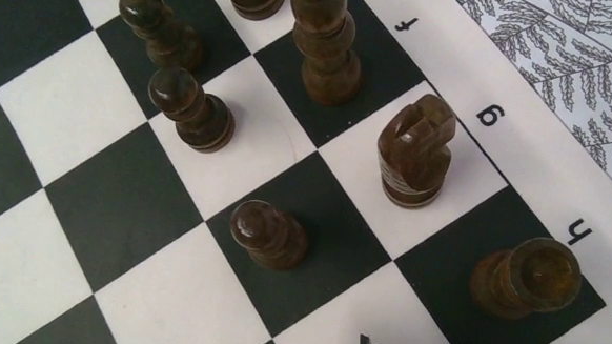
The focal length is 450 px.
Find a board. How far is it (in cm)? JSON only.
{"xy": [90, 326], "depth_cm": 12.3}
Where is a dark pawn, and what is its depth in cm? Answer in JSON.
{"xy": [199, 113], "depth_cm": 11.5}
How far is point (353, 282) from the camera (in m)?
0.118
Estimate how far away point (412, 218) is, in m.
0.120
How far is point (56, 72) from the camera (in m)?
0.142
